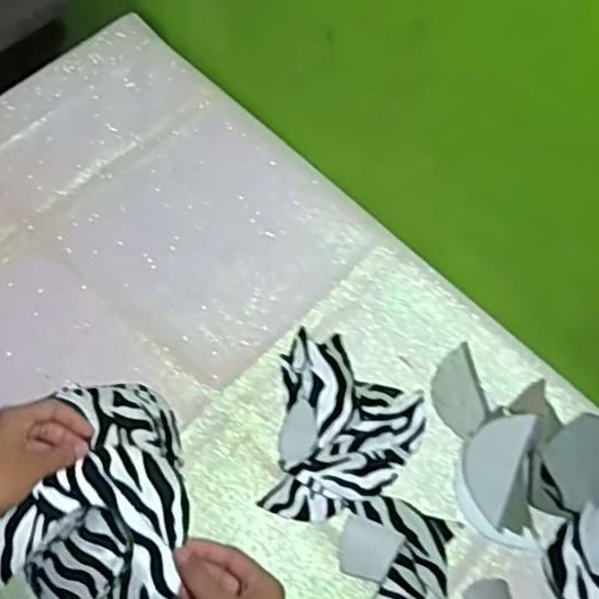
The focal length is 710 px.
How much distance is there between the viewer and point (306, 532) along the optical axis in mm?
662

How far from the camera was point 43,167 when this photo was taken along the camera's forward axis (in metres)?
0.754

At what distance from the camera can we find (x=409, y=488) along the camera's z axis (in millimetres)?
706

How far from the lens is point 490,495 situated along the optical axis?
71.7cm

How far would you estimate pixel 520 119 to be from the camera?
646 mm

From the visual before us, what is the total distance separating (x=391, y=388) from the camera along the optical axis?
742mm

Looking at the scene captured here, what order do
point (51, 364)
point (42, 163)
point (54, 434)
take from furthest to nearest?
point (42, 163) > point (51, 364) > point (54, 434)

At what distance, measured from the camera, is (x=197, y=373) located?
70.6 cm

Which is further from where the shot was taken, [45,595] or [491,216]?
[491,216]

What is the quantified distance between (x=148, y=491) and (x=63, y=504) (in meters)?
0.066

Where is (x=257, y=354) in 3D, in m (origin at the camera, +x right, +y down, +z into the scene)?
(-0.046, 0.055, 0.725)

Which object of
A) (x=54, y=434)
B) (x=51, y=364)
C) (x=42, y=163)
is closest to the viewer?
(x=54, y=434)

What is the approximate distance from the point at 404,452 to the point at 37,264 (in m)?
0.411

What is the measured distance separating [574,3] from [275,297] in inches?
14.41

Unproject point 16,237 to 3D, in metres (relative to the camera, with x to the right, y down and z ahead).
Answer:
(-0.305, -0.067, 0.723)

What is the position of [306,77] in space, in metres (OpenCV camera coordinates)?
(0.002, -0.226, 0.734)

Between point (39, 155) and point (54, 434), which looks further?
point (39, 155)

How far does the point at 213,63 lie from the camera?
814 millimetres

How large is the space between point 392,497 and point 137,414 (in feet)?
0.819

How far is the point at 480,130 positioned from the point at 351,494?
345 millimetres

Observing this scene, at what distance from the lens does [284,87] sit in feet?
2.508

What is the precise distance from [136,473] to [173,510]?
0.130ft
